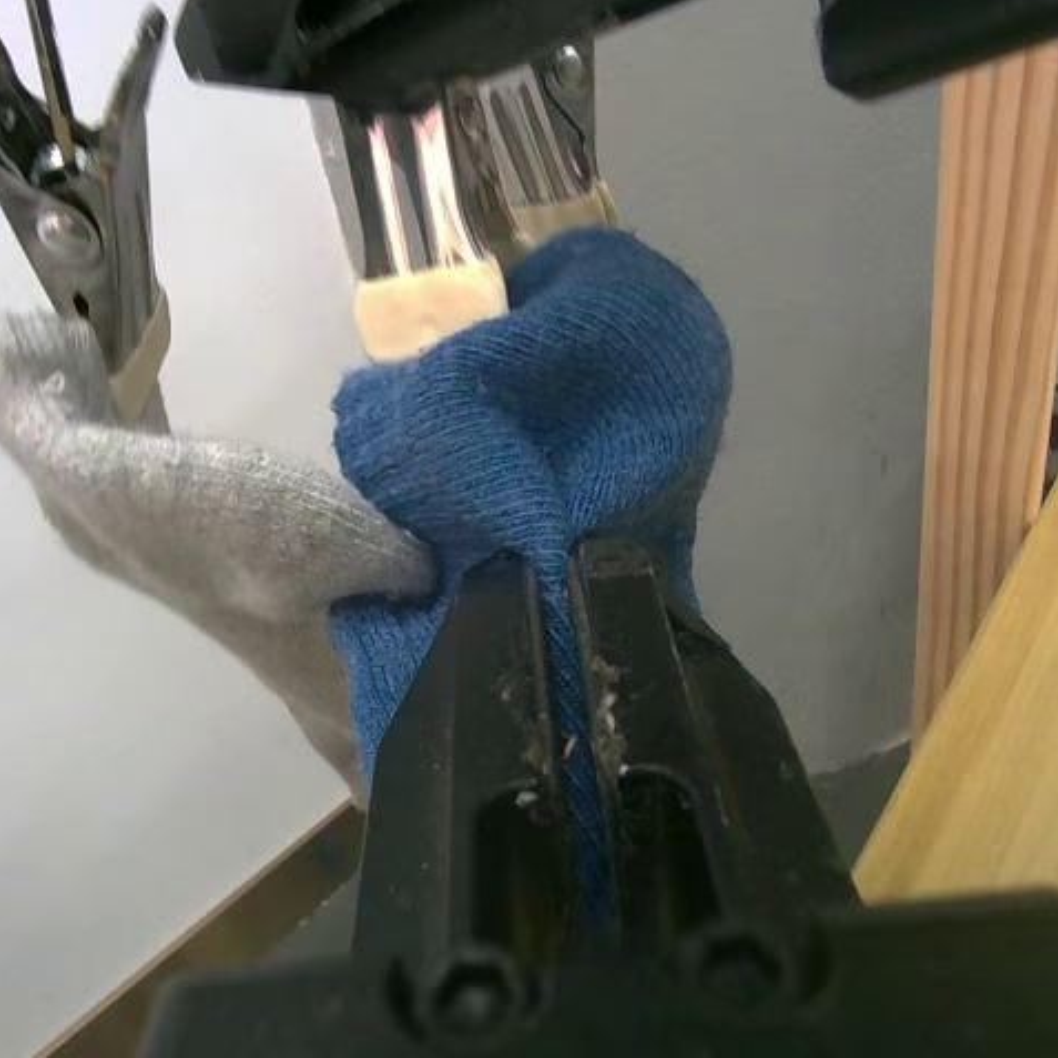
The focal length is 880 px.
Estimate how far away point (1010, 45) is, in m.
0.079
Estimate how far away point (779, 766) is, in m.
0.068
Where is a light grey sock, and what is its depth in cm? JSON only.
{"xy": [247, 537], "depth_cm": 9.2}
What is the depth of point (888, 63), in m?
0.081
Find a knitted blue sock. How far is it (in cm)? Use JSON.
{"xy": [562, 420], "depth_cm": 10.4}
